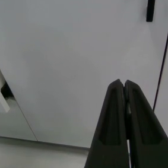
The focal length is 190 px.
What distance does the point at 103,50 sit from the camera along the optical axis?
389mm

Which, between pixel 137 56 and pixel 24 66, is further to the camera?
pixel 24 66

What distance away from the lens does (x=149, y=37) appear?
344 mm

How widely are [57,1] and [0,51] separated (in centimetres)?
19.7

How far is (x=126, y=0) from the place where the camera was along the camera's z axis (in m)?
0.313

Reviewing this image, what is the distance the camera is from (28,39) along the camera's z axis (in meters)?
0.425

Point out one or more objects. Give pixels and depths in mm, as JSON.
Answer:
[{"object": "cabinet doors", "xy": [99, 38], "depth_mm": 375}]

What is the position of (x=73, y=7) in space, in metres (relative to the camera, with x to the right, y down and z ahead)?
(-0.016, -0.133, 0.350)

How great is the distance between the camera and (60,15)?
36.6 centimetres

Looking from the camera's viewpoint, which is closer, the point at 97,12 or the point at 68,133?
the point at 97,12

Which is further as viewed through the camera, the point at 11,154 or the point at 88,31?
the point at 11,154

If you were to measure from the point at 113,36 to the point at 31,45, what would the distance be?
0.181 meters

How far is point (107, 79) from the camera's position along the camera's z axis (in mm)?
437

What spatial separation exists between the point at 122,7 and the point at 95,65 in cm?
13.8

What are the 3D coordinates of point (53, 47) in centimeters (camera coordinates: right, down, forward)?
(-6.3, -7.5, 42.0)

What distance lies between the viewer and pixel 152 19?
30.2cm

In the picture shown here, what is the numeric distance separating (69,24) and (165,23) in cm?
17.5

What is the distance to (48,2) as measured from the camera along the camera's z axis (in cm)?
35.6
